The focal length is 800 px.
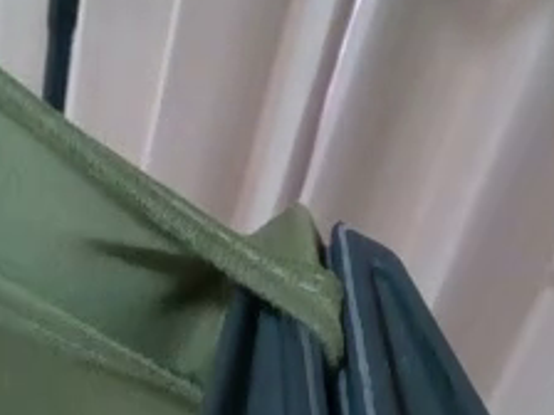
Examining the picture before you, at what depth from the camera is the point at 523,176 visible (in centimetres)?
80.6

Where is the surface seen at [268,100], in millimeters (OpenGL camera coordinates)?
(-11, 119, -926)

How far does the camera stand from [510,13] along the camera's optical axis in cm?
75.1

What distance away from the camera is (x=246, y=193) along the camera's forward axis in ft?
3.268

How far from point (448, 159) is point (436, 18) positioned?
5.58 inches

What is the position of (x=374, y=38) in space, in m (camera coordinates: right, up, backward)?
(0.097, 0.167, -0.831)

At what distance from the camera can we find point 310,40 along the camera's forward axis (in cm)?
86.9

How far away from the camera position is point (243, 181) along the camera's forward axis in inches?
38.92

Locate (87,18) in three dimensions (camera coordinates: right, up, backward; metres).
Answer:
(-0.232, 0.229, -1.006)

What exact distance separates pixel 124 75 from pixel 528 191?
0.501 metres

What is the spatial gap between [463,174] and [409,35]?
0.150 meters

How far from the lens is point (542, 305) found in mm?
849

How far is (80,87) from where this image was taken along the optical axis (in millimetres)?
1053

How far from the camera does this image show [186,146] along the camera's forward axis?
3.316ft

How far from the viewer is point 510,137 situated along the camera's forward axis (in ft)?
2.623

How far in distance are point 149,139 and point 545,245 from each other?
49.8 centimetres
